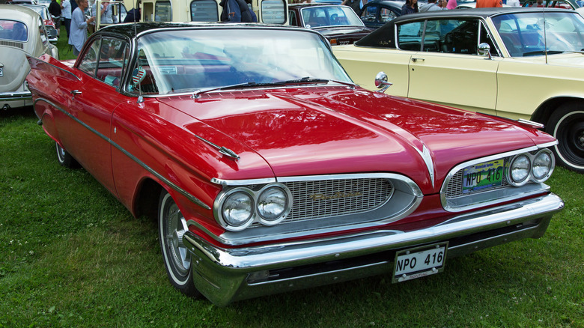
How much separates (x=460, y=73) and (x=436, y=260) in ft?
12.3

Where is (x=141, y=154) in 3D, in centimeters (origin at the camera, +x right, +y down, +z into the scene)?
(-86, -5, 306)

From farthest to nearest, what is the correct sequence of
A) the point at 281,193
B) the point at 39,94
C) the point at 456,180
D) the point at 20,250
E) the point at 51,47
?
the point at 51,47
the point at 39,94
the point at 20,250
the point at 456,180
the point at 281,193

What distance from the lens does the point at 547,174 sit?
10.2 ft

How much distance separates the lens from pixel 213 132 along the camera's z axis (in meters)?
2.73

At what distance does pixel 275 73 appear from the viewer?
12.7 ft

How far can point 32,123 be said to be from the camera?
7.63 meters

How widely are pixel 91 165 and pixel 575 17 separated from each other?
5.42 metres

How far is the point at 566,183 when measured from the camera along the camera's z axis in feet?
16.3

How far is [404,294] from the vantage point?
3.15 metres

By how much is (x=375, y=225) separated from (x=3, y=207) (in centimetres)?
330

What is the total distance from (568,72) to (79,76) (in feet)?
14.7

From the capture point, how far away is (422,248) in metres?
2.65

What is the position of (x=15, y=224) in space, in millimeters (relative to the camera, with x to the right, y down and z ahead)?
(-2102, 458, 4086)

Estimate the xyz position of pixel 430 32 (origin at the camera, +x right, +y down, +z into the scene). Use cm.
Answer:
(166, -158, 647)

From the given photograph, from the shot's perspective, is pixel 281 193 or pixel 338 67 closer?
pixel 281 193

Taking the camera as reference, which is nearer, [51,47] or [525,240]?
[525,240]

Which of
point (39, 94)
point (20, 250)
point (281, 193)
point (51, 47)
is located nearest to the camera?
point (281, 193)

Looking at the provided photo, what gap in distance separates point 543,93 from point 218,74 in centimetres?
338

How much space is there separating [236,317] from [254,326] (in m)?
0.13

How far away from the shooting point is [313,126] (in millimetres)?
2875

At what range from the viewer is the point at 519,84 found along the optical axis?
545 centimetres

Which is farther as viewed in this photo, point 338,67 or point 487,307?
point 338,67
